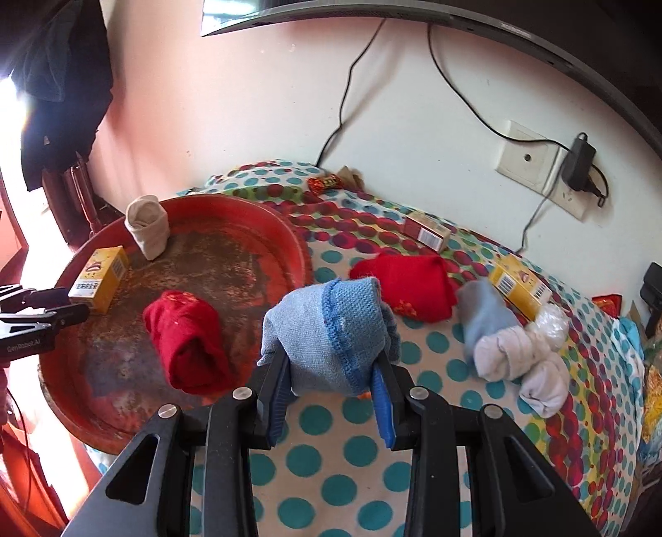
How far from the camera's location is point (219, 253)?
0.283 metres

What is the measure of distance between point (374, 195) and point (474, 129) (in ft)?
0.696

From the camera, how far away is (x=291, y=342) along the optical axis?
0.098 m

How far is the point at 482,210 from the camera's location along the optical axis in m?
0.342

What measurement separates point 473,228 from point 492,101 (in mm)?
212

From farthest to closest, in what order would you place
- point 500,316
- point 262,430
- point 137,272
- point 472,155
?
point 472,155
point 137,272
point 500,316
point 262,430

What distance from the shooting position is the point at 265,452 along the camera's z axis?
5.68 inches

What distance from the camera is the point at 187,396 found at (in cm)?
16.3

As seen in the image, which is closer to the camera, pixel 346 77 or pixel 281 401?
pixel 281 401

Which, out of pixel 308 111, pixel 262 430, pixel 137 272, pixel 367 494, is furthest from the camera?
pixel 308 111

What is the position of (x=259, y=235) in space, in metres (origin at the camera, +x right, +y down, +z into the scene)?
(-0.088, -0.057, 0.306)

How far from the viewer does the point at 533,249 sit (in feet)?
1.058

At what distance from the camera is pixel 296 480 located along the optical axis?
132 mm

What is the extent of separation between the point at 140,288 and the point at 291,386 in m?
0.237

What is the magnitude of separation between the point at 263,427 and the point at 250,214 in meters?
0.283

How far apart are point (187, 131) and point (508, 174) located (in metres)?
0.756

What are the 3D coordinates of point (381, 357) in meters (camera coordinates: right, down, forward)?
(0.021, 0.031, 0.099)

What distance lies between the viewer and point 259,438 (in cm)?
6.4

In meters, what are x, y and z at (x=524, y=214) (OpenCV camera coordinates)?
(0.304, -0.105, 0.303)

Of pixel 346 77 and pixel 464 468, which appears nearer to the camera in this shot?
pixel 464 468

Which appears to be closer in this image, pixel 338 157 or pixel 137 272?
pixel 137 272

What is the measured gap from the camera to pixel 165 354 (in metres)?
0.137

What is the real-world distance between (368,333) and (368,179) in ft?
1.245
